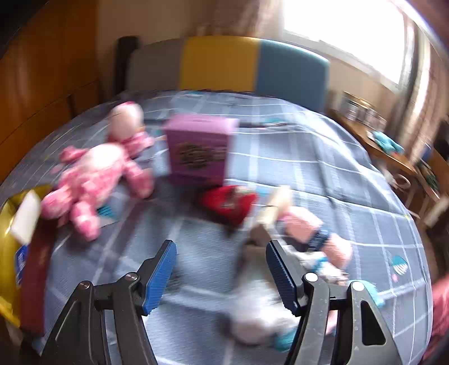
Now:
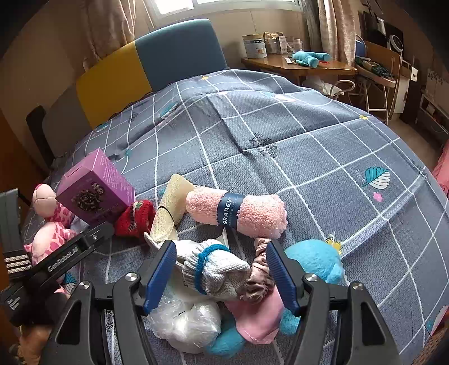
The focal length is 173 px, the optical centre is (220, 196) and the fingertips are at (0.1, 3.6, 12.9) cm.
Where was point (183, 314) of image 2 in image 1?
[276, 303]
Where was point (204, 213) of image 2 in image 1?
[301, 230]
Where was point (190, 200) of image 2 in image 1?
[295, 214]
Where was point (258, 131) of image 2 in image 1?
[341, 187]
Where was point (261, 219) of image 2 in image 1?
[338, 254]
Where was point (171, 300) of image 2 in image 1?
[267, 288]
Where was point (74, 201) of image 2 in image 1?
[179, 146]
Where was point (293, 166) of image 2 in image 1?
[356, 227]
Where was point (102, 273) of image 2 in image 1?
[167, 230]
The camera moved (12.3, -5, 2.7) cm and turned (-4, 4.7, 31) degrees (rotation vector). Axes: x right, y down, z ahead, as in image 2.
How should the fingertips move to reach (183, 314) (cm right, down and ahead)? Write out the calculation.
Match in image 1: (276, 303)
Lens distortion: too large to triangulate
Depth by eye ≈ 12.6 cm
Right of the camera ≈ -3.3 cm
Down from the camera ≈ 10.6 cm
From the fingertips = (right, down, depth) − fingertips = (-3.3, 10.6, 12.6) − (0.1, 3.6, 12.9) = (-3.4, 7.0, -0.3) cm
Would the fingertips close on that exact spot? no
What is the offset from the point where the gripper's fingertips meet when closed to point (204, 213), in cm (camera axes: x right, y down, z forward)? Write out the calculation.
Match in image 1: (301, 230)
Lens distortion: too large to triangulate
Depth by eye ≈ 20.9 cm
Right of the camera = (x − centre x) × depth / focal length = (204 − 220) × 20.9 / 173 = -1.9 cm
Down from the camera = (y − centre y) × depth / focal length = (213 − 196) × 20.9 / 173 = 2.1 cm
From the fingertips = (right, down, depth) − fingertips = (-1.9, 2.1, 20.9) − (0.1, 3.6, 12.9) = (-2.0, -1.5, 8.0) cm
Would the fingertips close on that exact spot? no
